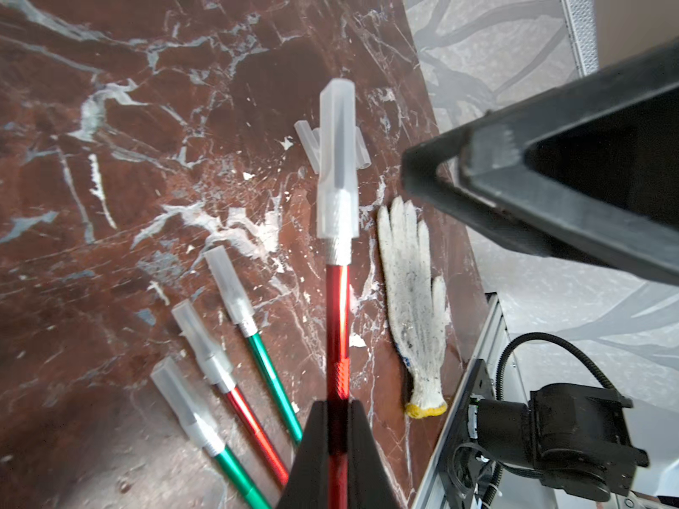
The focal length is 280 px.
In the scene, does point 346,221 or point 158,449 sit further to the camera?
point 158,449

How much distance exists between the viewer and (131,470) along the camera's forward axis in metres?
0.12

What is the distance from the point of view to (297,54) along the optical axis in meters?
0.25

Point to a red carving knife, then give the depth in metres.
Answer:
(337, 317), 0.086 metres

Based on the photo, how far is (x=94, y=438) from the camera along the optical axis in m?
0.11

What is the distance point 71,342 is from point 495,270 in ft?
2.17

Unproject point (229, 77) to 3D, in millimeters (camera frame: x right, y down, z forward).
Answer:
(-74, -111, 190)

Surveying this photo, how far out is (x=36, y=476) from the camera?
9.7 cm

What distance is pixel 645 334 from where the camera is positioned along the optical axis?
0.50 metres

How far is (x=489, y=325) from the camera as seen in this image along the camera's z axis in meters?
0.53

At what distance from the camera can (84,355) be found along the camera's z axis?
111mm

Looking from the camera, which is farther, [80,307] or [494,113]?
[80,307]

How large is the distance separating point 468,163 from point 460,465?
0.35 m

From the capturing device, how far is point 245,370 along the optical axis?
0.16 meters

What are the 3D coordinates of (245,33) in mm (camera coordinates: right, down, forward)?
(-69, -152, 208)

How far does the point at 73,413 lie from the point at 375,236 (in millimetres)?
243

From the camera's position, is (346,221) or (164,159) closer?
(346,221)

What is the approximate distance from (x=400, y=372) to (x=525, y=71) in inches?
21.27
